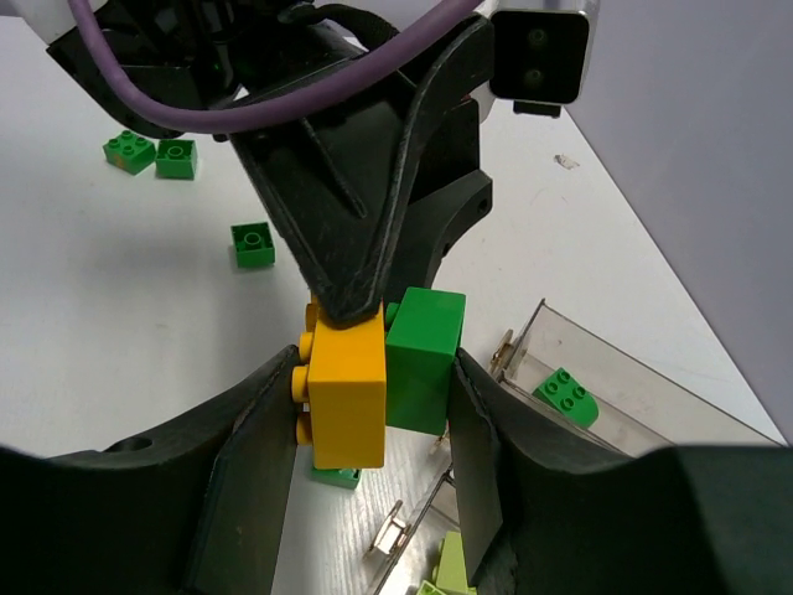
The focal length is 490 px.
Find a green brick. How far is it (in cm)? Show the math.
Position in the image: (560, 391)
Opposite edges: (547, 379), (591, 423)
Apparent span = sqrt((591 - 547)^2 + (423 - 379)^2) = 62 px
Real span ≈ 4.6 cm
Distance = focal length * real span / apparent span = 490 * 4.6 / 62 = 36.4 cm
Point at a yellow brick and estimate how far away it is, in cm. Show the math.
Position in the image: (348, 356)
Opposite edges: (345, 328), (348, 467)
Apparent span = sqrt((348 - 345)^2 + (467 - 328)^2) = 139 px
Real span ≈ 3.8 cm
Distance = focal length * real span / apparent span = 490 * 3.8 / 139 = 13.4 cm
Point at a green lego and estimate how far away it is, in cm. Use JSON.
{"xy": [130, 151], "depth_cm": 44.0}
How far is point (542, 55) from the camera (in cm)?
20.5
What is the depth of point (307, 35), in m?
0.193
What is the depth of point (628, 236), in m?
0.527
